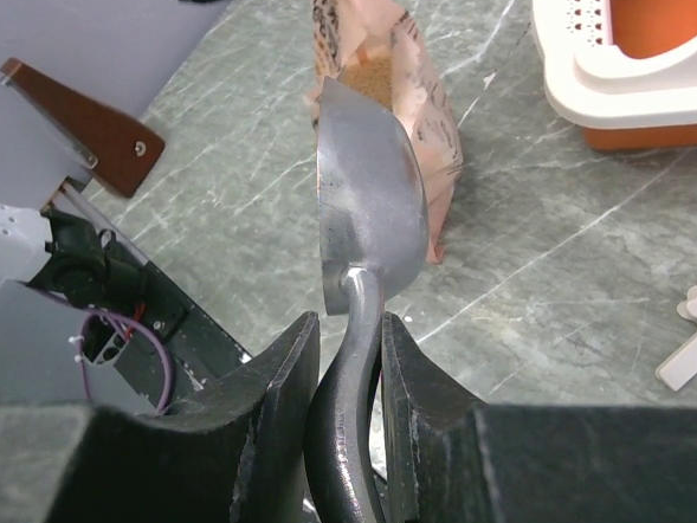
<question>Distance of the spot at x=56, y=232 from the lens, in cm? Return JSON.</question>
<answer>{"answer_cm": 50.6}</answer>
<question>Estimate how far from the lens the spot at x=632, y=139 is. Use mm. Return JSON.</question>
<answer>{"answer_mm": 416}</answer>
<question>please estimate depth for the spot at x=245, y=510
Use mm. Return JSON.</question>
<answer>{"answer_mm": 68}</answer>
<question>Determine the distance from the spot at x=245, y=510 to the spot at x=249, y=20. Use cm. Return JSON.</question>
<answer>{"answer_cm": 82.3}</answer>
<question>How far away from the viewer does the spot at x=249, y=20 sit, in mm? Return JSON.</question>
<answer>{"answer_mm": 757}</answer>
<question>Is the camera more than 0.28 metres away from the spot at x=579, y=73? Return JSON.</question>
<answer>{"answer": true}</answer>
